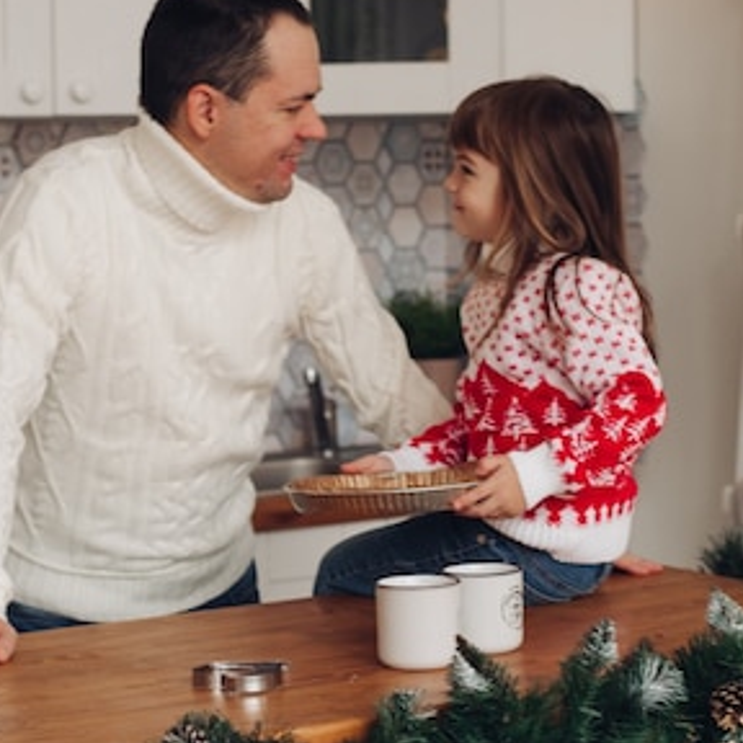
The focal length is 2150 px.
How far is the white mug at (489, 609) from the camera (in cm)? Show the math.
Edge pixels: (485, 562), (485, 655)
Real size ≈ 9.1 cm
Apparent size = 655 - 562 = 93 px
Distance = focal length * real size / apparent size = 2150 * 9.1 / 93 = 210.4 cm
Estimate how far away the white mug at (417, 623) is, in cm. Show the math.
Edge pixels: (417, 575), (417, 672)
Real size ≈ 9.2 cm
Apparent size = 672 - 575 = 97 px
Distance = focal length * real size / apparent size = 2150 * 9.2 / 97 = 203.9 cm
